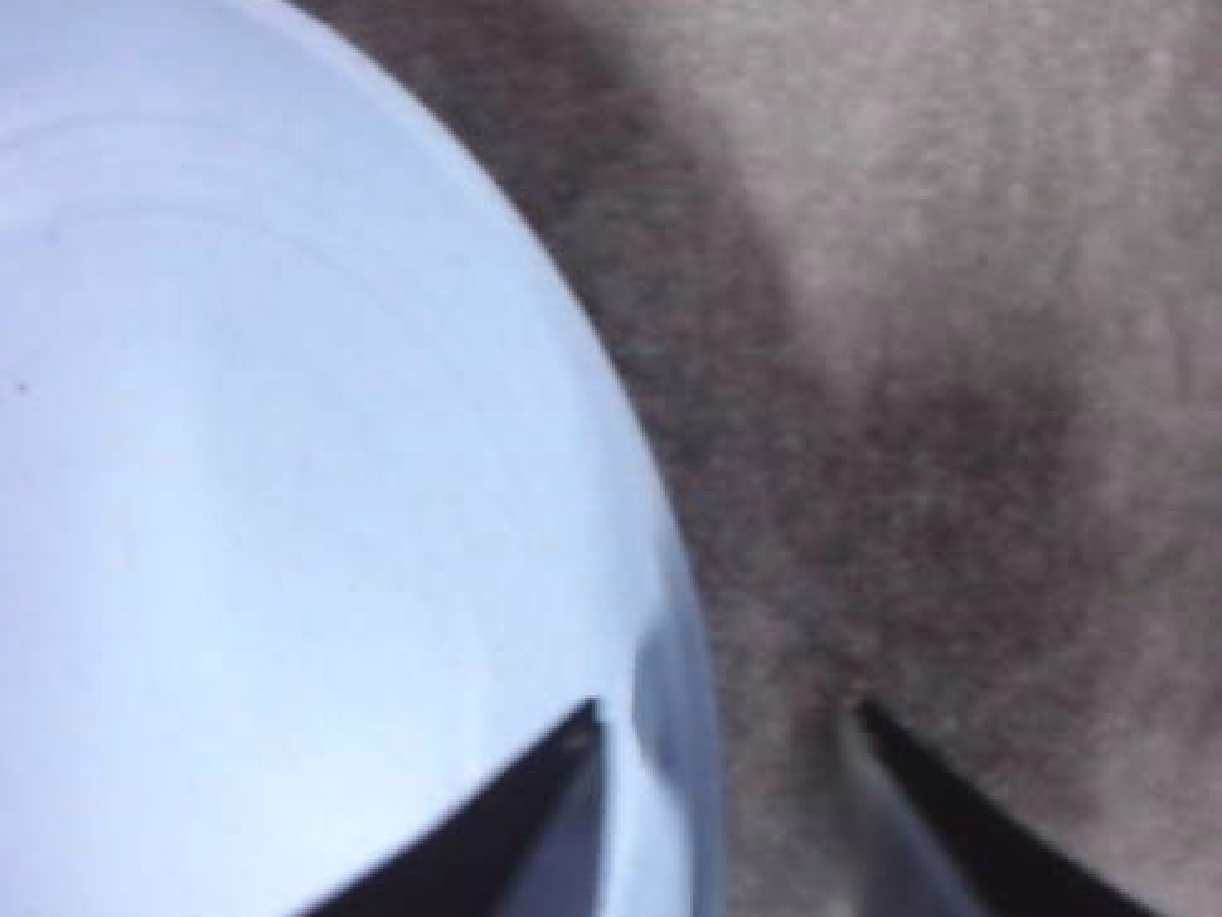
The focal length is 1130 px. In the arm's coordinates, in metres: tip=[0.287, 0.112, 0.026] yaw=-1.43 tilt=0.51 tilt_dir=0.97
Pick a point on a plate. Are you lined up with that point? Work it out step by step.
Plate: pixel (205, 411)
Going straight down, the gripper lands at: (785, 746)
Gap right in the image ≈ -0.075 m
Gap up in the image ≈ 0.041 m
Image right, in the arm's axes = (cos(yaw), sin(yaw)) = (cos(-1.43), sin(-1.43)) = (0.140, -0.990)
Image up, in the arm's axes = (-sin(yaw), cos(yaw)) = (0.990, 0.140)
Move = gap right * image right + gap up * image up = -0.075 * (0.140, -0.990) + 0.041 * (0.990, 0.140) = (0.030, 0.080) m
Target = tip + move = (0.287, 0.112) + (0.030, 0.080) = (0.317, 0.192) m
Length of the move = sqrt(0.030^2 + 0.080^2) = 0.085 m
Lined up (within 0.02 m)? 0.085 >= 0.02, so no
